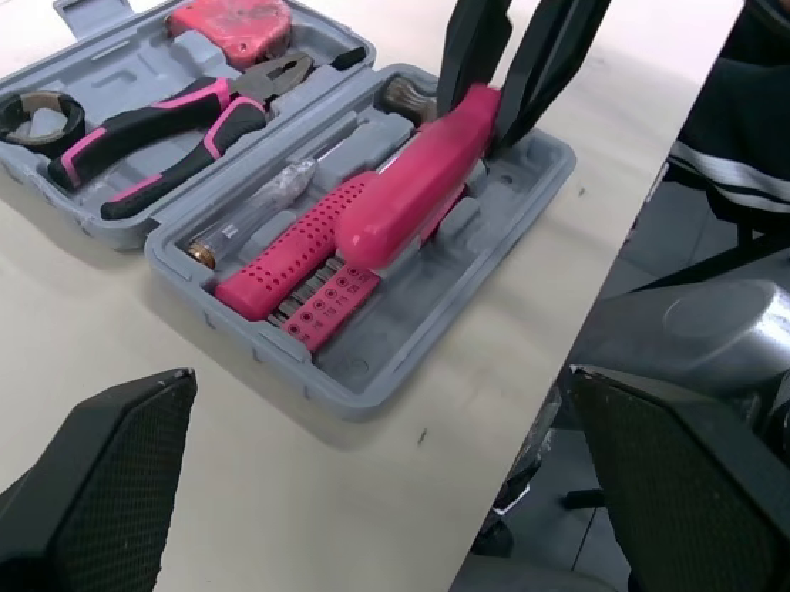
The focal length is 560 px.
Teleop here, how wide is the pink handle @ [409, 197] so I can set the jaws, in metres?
0.023 metres
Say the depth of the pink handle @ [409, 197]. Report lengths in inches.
6.8 inches
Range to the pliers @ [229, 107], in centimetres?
27.9 centimetres
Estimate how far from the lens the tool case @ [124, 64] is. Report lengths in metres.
0.308 metres
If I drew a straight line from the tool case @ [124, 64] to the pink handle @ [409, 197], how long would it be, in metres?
0.222 metres
